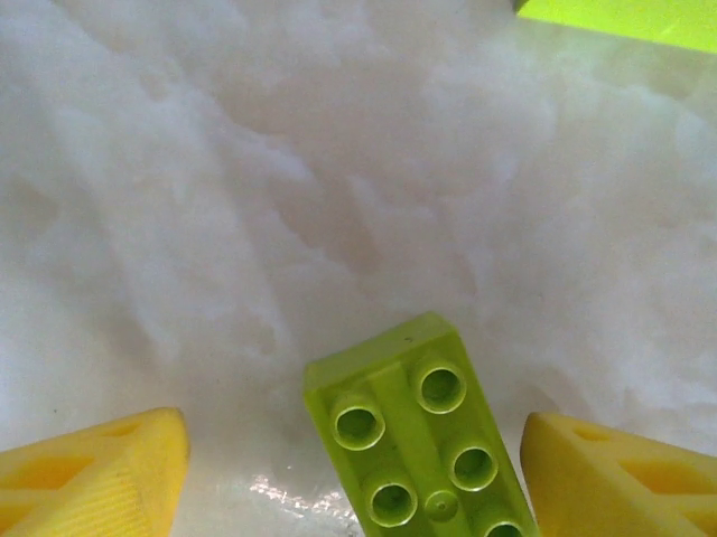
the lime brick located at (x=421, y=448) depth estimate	0.08 m.
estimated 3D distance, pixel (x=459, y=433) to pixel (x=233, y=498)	0.06 m.
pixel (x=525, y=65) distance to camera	0.10 m.
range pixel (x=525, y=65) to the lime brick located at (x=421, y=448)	0.08 m.
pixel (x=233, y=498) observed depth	0.10 m.
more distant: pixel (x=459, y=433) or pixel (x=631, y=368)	Pixel (x=631, y=368).
